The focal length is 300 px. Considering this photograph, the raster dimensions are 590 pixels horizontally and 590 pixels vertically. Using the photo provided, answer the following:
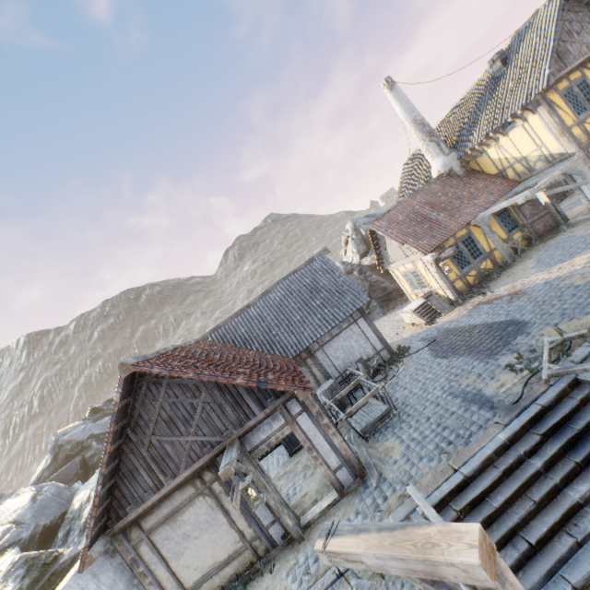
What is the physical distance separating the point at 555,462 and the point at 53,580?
536 inches

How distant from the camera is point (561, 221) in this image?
567 inches

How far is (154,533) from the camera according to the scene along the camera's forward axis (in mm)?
7203

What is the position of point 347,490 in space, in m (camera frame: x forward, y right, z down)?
(7.70, 1.36, 5.11)

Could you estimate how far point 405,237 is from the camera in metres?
15.1

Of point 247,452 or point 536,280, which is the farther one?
point 536,280

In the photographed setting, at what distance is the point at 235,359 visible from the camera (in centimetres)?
959

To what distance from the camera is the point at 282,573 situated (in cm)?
677

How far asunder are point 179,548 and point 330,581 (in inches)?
152

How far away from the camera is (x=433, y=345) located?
1218 centimetres

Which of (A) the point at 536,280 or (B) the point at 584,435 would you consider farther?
(A) the point at 536,280

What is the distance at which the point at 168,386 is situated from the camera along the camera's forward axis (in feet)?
23.8

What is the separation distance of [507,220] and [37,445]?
9917 centimetres

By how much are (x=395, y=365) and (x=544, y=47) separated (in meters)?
14.2

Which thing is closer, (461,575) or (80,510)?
(461,575)

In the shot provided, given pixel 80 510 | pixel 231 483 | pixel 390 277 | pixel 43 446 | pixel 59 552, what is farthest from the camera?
pixel 43 446

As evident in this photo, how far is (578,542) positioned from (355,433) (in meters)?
5.77

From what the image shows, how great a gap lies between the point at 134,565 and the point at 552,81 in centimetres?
2060

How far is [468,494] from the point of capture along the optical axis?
19.0 feet

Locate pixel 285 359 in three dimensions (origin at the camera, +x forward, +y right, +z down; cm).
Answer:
(1142, -37, 248)

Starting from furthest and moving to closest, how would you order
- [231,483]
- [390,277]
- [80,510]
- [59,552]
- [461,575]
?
[390,277]
[80,510]
[59,552]
[231,483]
[461,575]

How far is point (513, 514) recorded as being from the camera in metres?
5.35

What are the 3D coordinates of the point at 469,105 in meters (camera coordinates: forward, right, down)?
(16.64, 9.85, -10.69)
